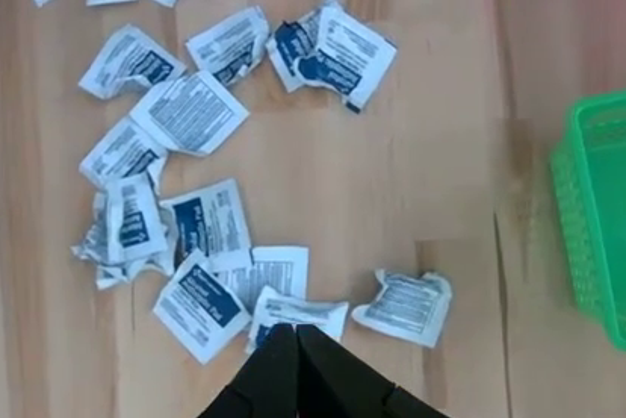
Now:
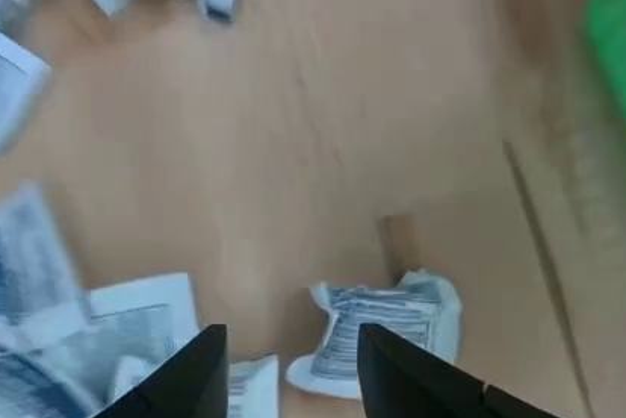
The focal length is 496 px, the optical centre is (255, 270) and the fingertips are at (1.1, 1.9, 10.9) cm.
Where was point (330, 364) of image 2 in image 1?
[376, 312]
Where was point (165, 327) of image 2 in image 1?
[289, 275]
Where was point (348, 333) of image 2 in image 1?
[390, 297]
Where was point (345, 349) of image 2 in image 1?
[386, 305]
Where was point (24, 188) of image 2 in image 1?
[227, 181]
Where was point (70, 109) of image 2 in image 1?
[256, 140]
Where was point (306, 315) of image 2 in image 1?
[369, 283]
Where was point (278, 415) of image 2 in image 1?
[342, 335]
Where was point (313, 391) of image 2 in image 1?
[363, 324]
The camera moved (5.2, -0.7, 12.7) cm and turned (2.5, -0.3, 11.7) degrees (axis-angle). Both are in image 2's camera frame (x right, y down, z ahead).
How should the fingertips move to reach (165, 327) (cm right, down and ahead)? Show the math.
In image 1: (289, 275)
Lens distortion: small
Corrected for the turn = (289, 275) rotated by (-2.5, 0.3, -11.7) degrees = (294, 289)
Parallax in x = 294 - 165 = 129 px
Pixels from centre = 294 - 255 = 39 px
Depth = (focal length * move right - pixels from centre * move ahead) / parallax = (496 * 5.2 - 39 * 12.7) / 129 = (2579.2 - 495.3) / 129 = 2083.9 / 129 = 16.2 cm
Right of the camera = (x - centre x) * depth / focal length = (165 - 255) * 16.2 / 496 = -2.9 cm
Down from the camera = (y - centre y) * depth / focal length = (327 - 270) * 16.2 / 496 = 1.9 cm
From the fingertips = (right, down, depth) - fingertips = (-2.9, 1.9, 16.2) - (1.1, 1.9, 10.9) = (-4.0, 0.0, 5.3) cm
Between the fingers? no
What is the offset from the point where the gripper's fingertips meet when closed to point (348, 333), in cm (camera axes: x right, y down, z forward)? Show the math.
In image 1: (390, 297)
Lens distortion: small
Corrected for the turn = (390, 297) rotated by (-2.5, 0.3, -11.7) degrees = (398, 290)
Parallax in x = 398 - 348 = 50 px
Pixels from centre = 398 - 255 = 143 px
Depth = (focal length * move right - pixels from centre * move ahead) / parallax = (496 * 5.2 - 143 * 12.7) / 50 = (2579.2 - 1816.1) / 50 = 763.1 / 50 = 15.3 cm
Right of the camera = (x - centre x) * depth / focal length = (348 - 255) * 15.3 / 496 = 2.9 cm
Down from the camera = (y - centre y) * depth / focal length = (333 - 270) * 15.3 / 496 = 1.9 cm
From the fingertips = (right, down, depth) - fingertips = (2.9, 1.9, 15.3) - (1.1, 1.9, 10.9) = (1.8, 0.0, 4.4) cm
Between the fingers? no
